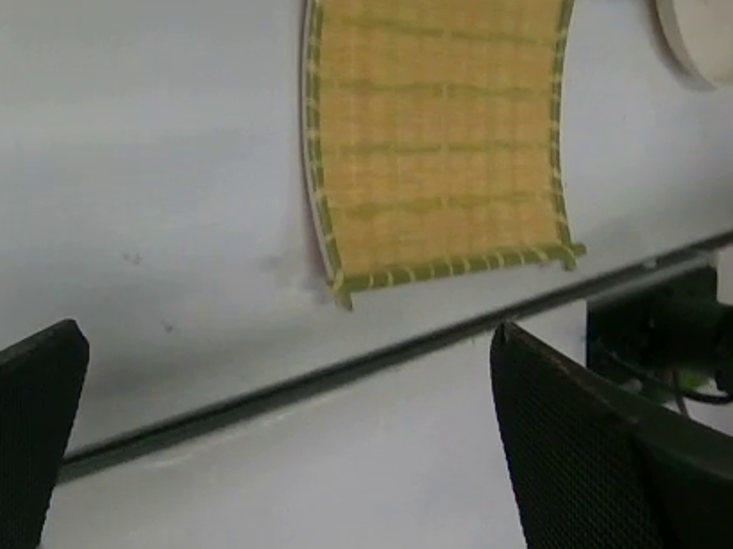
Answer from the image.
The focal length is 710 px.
pixel of the mat: (440, 102)
the point at (11, 426) distance to camera: 0.108 metres.
camera-to-point at (724, 143) distance: 0.658 metres.
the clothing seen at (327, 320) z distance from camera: Not in frame.
